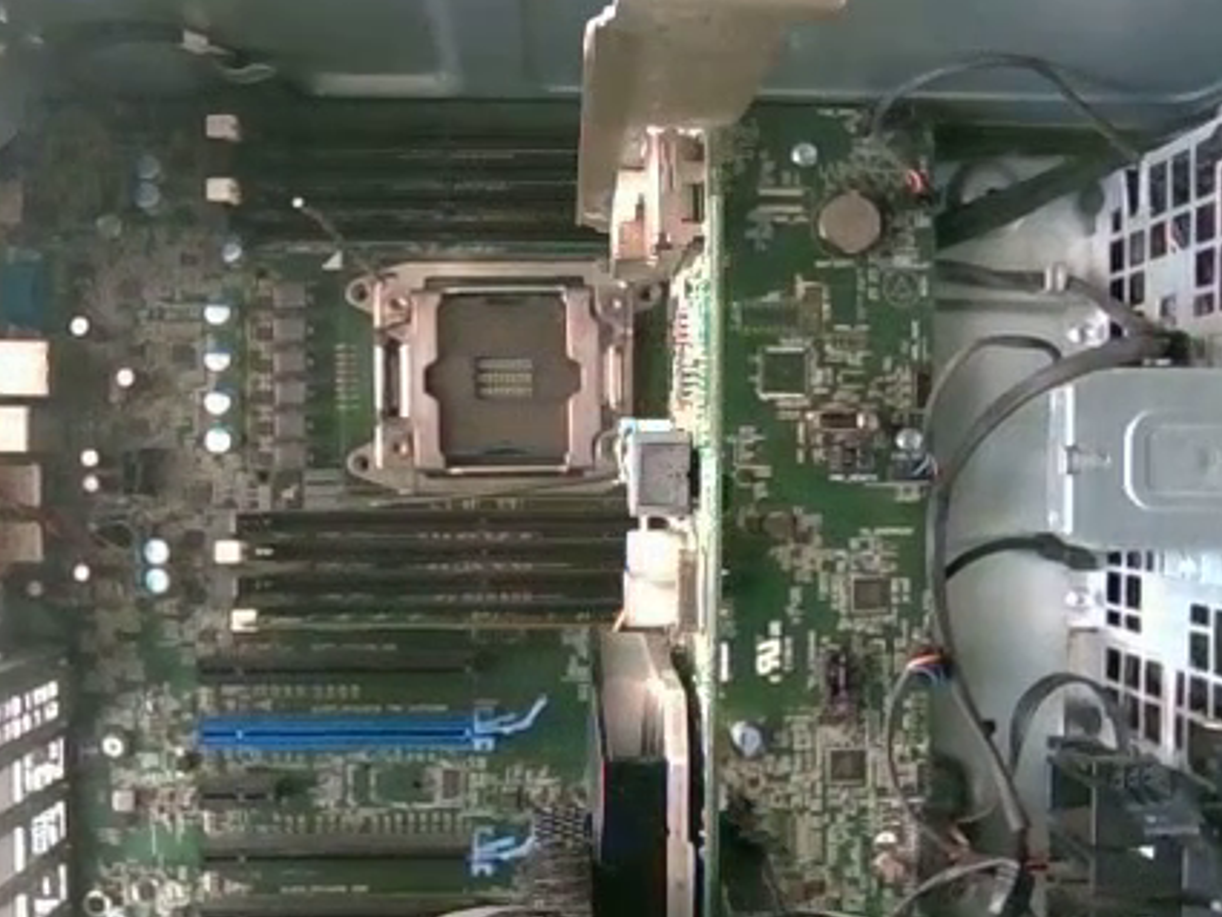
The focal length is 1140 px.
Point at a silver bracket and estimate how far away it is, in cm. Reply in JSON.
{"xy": [1171, 455], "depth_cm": 30.0}
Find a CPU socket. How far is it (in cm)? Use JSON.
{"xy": [507, 355], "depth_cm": 37.2}
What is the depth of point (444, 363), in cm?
37.1
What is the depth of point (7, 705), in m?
0.328
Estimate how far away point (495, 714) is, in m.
0.374
